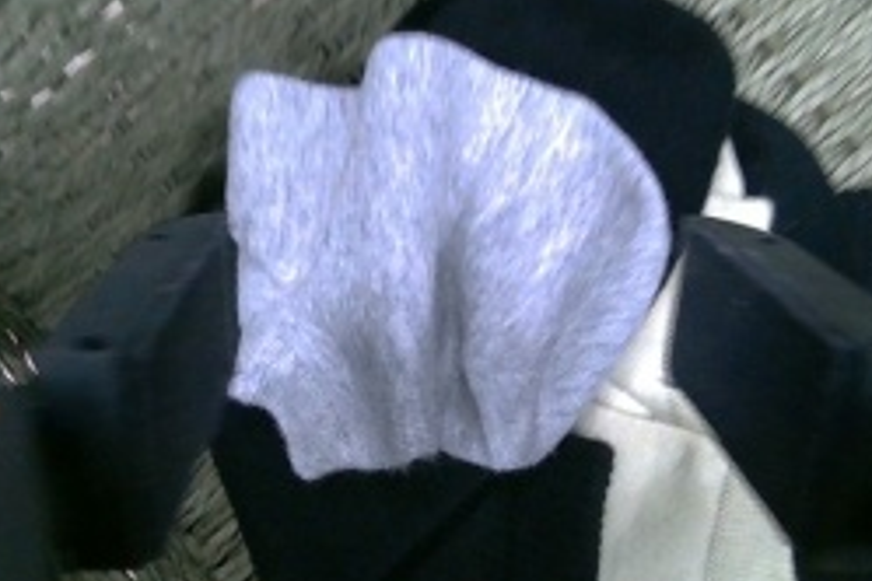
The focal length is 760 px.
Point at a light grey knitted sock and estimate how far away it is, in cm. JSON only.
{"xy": [446, 201], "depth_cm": 13.9}
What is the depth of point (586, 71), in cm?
15.0
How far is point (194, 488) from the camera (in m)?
0.183
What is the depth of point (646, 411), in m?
0.153
